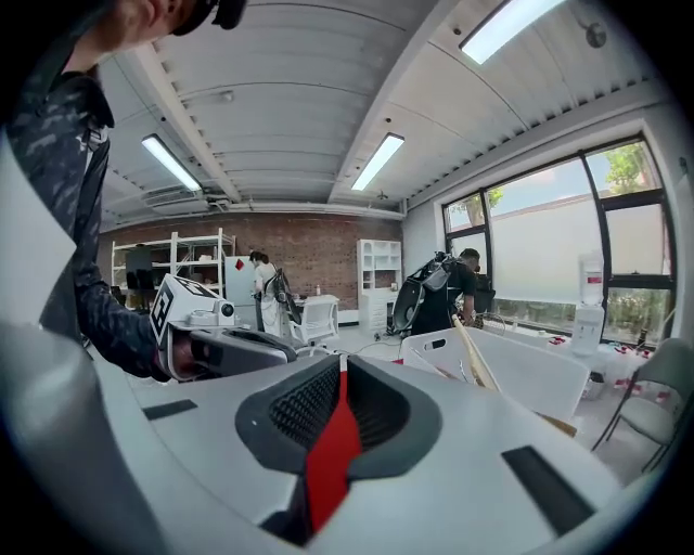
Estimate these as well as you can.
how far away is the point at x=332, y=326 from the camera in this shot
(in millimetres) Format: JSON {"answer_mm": 2327}
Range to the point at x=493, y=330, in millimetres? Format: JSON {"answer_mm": 1853}
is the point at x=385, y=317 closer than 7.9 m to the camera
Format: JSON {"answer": true}
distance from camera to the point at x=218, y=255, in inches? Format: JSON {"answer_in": 95.7}
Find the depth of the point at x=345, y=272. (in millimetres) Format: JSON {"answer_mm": 3764}
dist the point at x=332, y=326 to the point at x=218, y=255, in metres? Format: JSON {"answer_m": 2.281}
